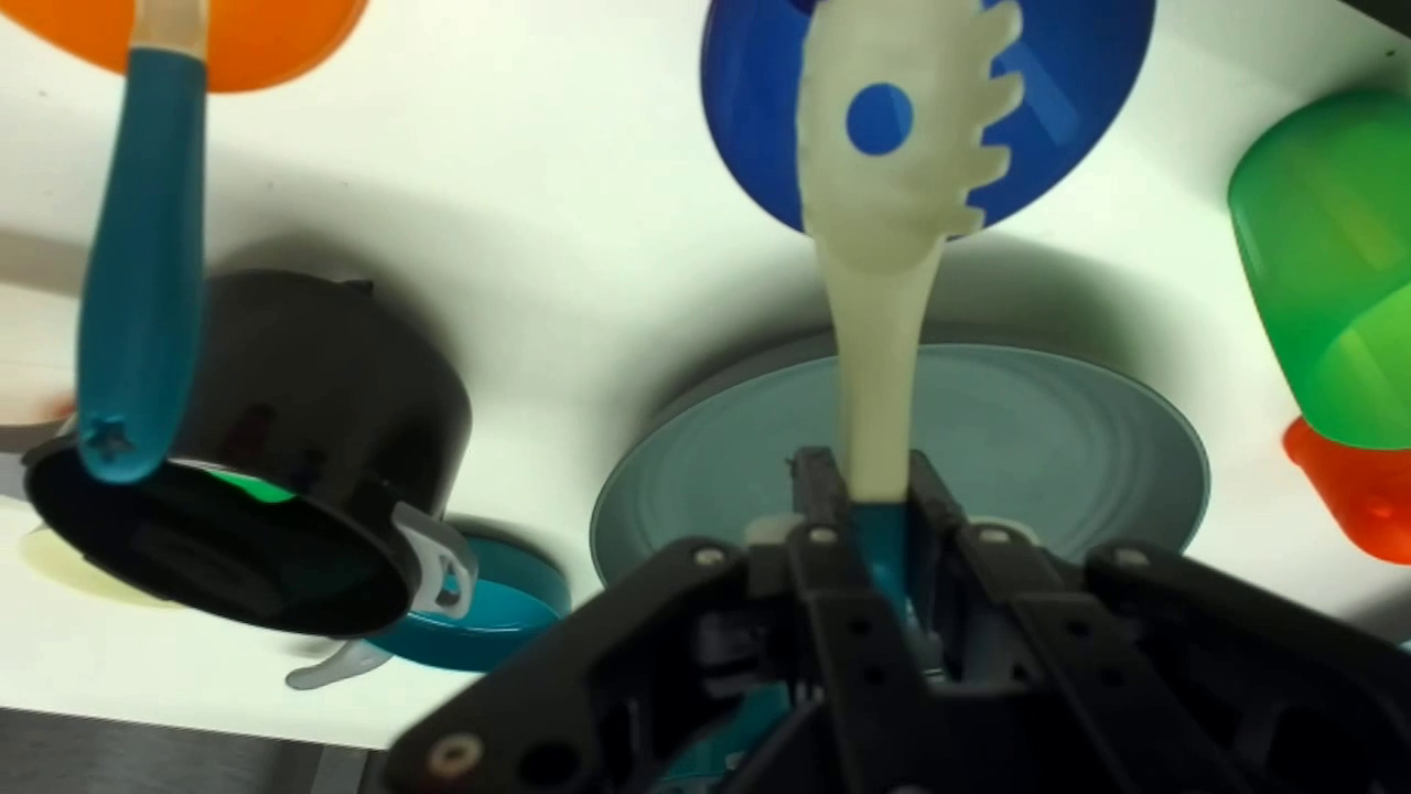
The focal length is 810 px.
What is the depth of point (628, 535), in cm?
35.5
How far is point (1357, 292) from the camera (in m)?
0.189
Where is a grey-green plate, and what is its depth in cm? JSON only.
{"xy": [1061, 448], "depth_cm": 34.1}
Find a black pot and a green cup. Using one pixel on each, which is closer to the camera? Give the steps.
Black pot: pixel (331, 404), depth ≈ 24.2 cm
Green cup: pixel (1320, 183), depth ≈ 21.0 cm
Comparison: 21.0 < 24.2
Answer: green cup
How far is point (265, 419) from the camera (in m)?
0.228
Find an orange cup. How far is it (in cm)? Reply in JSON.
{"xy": [277, 36], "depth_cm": 14.4}
